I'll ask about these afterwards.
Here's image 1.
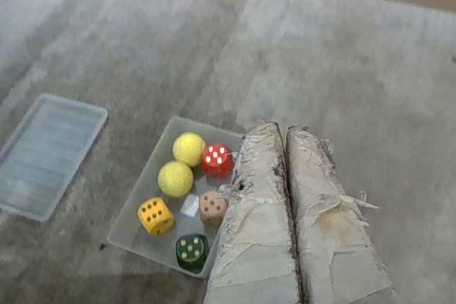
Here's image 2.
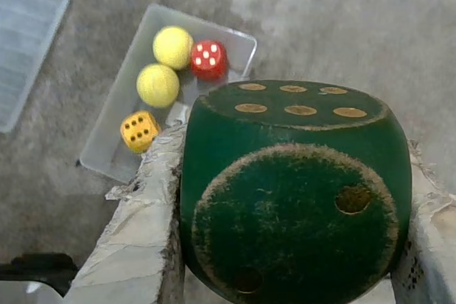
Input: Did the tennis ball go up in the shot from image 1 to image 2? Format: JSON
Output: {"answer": "yes"}
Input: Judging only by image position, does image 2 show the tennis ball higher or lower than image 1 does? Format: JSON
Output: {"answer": "higher"}
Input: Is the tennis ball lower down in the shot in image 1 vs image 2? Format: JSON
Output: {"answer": "yes"}
